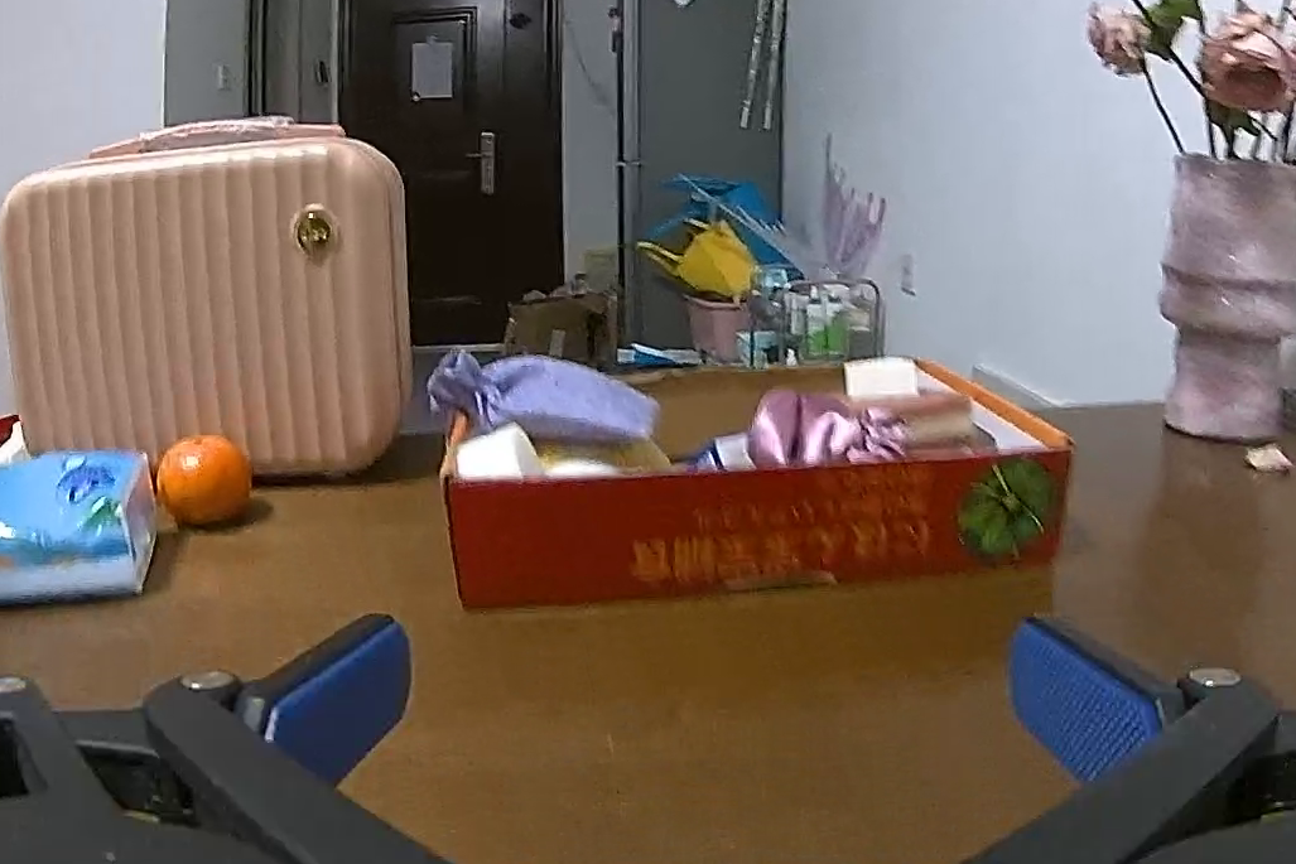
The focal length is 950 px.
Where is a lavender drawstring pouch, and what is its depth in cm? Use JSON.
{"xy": [553, 397], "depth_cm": 51.7}
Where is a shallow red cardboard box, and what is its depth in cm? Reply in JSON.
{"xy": [959, 512], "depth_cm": 48.2}
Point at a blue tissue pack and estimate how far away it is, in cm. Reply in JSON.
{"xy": [62, 524], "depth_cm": 41.4}
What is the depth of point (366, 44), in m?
4.478
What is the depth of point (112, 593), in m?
0.431
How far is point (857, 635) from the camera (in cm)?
43.2
